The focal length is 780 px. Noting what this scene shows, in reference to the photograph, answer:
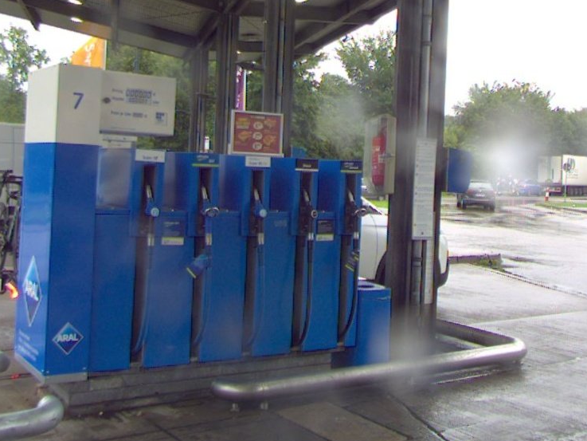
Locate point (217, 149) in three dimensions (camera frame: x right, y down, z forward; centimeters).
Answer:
(-53, -48, 546)

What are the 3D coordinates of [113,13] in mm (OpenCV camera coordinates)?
(-5093, -5604, 21781)

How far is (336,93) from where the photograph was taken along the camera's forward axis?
63024 millimetres

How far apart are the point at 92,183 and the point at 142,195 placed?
309 millimetres

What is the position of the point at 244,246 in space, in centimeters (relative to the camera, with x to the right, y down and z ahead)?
(-33, 17, 539)

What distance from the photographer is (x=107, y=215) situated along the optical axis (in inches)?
189

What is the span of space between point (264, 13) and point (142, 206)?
7.64 metres

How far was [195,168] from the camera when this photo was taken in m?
5.13

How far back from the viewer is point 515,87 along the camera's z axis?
7843 centimetres

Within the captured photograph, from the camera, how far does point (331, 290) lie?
18.9 ft

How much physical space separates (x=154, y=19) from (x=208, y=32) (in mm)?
1798

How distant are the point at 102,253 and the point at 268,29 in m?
7.85

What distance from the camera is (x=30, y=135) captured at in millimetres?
4661

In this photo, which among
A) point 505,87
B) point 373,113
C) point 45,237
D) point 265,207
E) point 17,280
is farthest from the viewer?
point 505,87

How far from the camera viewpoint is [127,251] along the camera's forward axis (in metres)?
4.85

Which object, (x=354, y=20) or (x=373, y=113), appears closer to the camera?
(x=373, y=113)

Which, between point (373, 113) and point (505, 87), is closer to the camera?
point (373, 113)

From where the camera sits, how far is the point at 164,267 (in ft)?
16.4

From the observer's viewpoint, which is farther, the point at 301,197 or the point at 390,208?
the point at 390,208

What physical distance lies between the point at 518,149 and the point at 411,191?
244ft

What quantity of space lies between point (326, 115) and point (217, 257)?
55.7 metres

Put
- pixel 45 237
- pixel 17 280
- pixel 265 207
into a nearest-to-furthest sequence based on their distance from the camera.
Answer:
pixel 45 237
pixel 17 280
pixel 265 207

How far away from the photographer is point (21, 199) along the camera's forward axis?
475 cm
